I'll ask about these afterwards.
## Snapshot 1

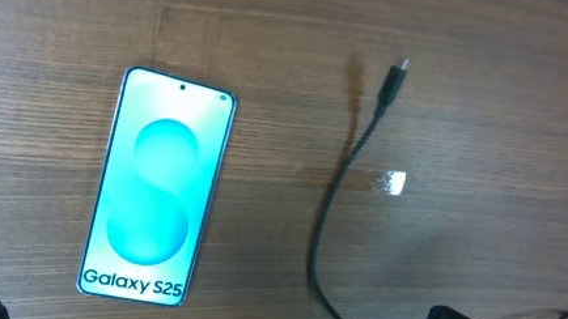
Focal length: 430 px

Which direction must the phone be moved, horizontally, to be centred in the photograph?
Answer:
right
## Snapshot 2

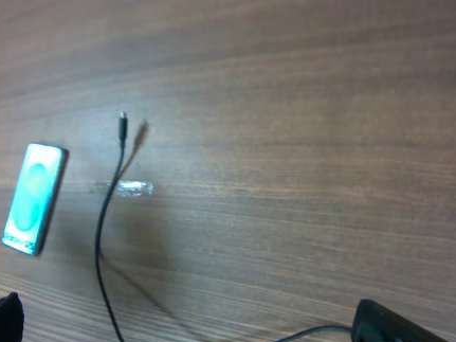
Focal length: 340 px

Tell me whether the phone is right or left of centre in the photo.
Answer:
left
